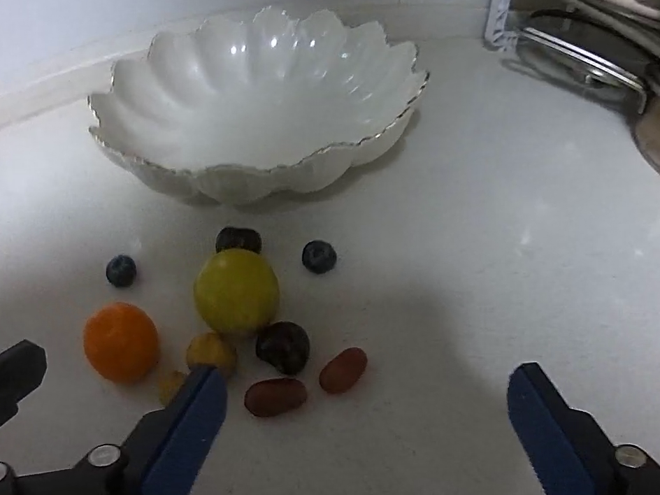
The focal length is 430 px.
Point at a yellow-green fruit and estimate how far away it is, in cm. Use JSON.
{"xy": [234, 289], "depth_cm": 21.3}
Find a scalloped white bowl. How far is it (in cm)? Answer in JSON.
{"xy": [230, 112], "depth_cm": 38.3}
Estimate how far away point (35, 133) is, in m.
0.38
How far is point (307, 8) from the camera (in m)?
0.47
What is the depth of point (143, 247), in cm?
27.9
